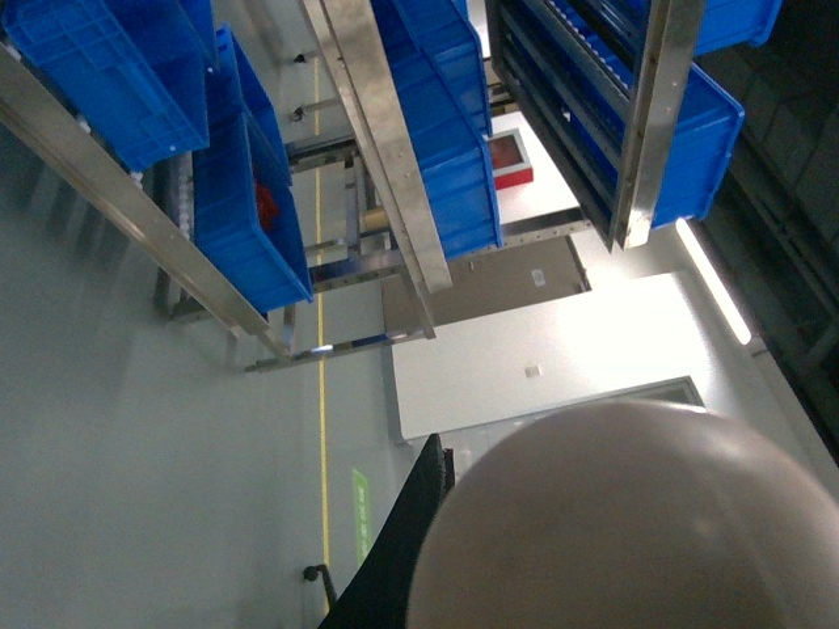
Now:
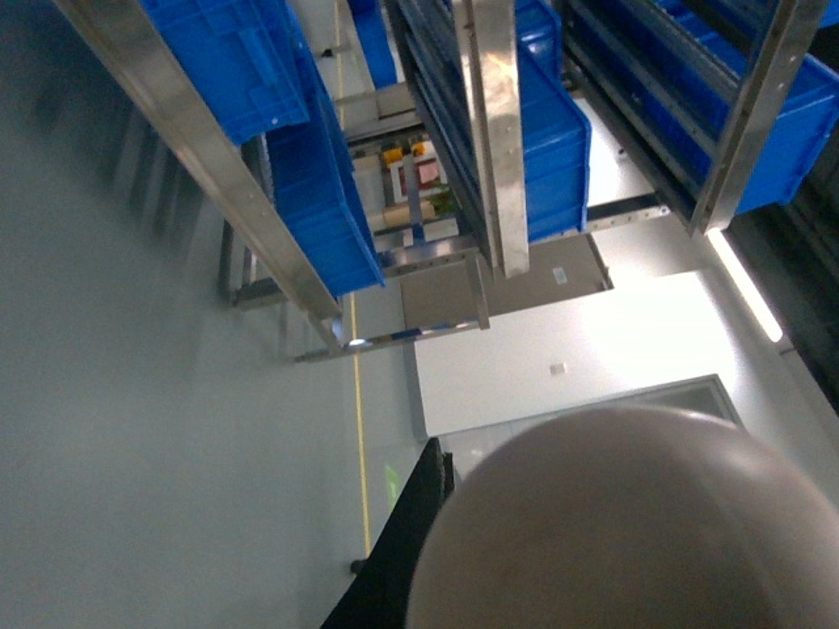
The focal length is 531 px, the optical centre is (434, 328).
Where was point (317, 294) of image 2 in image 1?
[243, 310]
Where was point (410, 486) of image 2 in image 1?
on the gripper
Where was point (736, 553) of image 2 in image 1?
on the gripper
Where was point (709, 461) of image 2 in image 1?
on the gripper
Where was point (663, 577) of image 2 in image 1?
on the gripper
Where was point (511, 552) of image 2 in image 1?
on the gripper
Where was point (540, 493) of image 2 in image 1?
on the gripper
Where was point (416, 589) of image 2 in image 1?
on the gripper
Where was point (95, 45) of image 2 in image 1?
out of view
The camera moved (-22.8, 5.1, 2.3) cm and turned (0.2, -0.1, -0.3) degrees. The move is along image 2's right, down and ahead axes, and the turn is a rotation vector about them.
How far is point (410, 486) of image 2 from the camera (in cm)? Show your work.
Match in image 1: it moves with the camera, so can't triangulate
Depth: about 10.8 cm
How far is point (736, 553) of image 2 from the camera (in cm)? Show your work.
Match in image 1: it moves with the camera, so can't triangulate
Depth: about 6.5 cm
